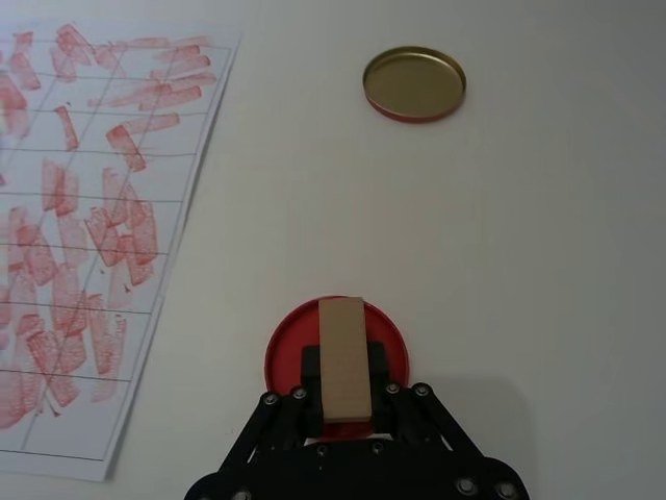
What's the camera's distance to the red disc? A rough figure will do. (Use "not visible" if it's out of view.) That's 18 centimeters.
Where in the image can you see the gold disc? (Use "not visible" if it's out of view.) 415,84
I want the one farther from the camera, pixel 180,343 or the stamp at 342,338. (Use "not visible" if it's out of view.) Pixel 180,343, by depth.
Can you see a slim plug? No
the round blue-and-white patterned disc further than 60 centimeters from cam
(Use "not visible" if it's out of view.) not visible
